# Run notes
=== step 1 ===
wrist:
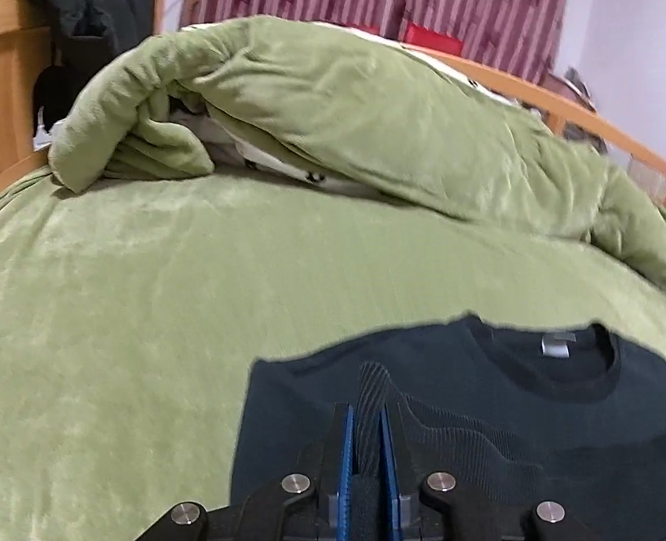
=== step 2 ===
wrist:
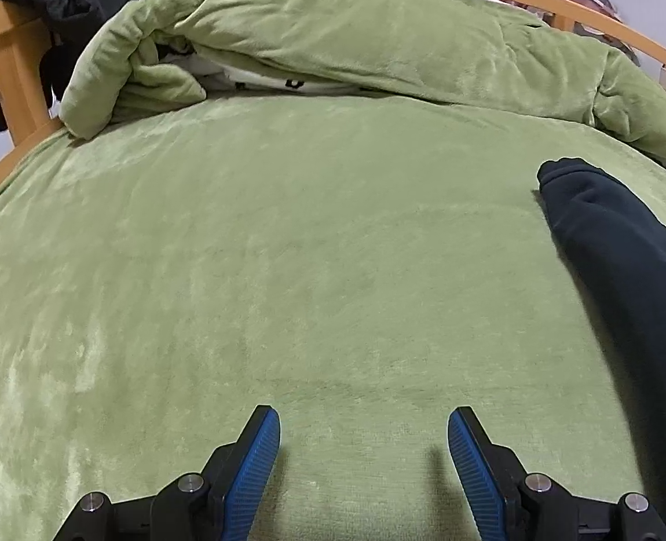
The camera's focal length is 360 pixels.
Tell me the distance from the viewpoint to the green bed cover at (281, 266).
8.6 inches
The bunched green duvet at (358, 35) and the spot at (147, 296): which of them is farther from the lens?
the bunched green duvet at (358, 35)
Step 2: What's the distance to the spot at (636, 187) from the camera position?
12.3 inches
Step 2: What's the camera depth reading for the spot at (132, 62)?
17.4 inches
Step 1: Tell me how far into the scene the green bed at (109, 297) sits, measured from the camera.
10.3 inches
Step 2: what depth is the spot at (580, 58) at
16.2 inches
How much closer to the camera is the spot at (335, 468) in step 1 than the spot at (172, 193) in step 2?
8.6 inches
